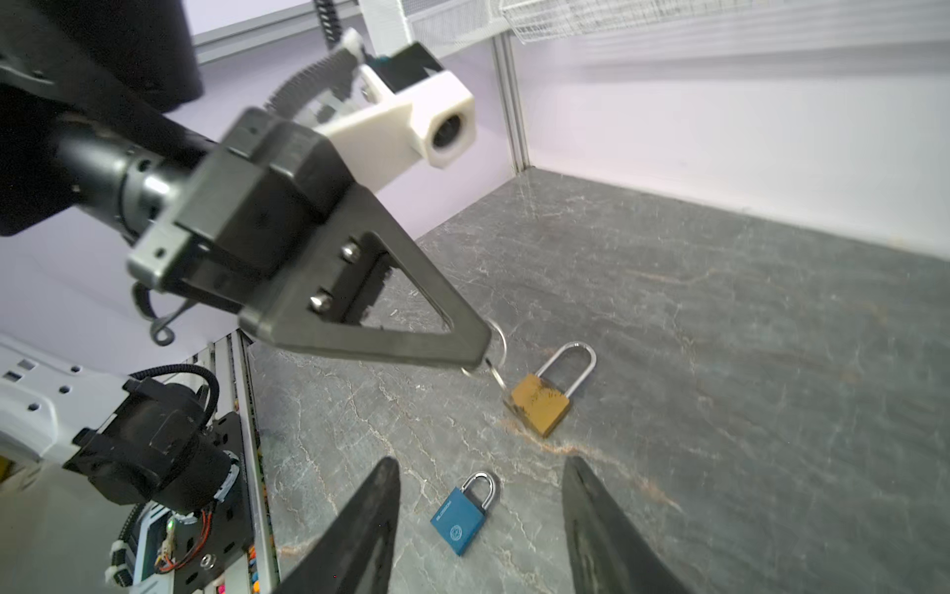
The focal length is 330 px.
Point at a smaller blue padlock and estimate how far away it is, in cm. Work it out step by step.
Pixel: (460, 516)
Opposite edges: (448, 497), (484, 521)
Size in the image = sqrt((484 - 448)^2 + (521 - 497)^2) = 43 px
Physical size: about 3.7 cm
Distance = focal length * physical size / size in the image = 330 * 3.7 / 43 = 28.4 cm
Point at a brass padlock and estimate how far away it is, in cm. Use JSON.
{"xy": [539, 403], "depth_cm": 34.7}
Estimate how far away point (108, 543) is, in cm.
37.9
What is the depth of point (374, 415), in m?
0.411
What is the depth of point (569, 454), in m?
0.318
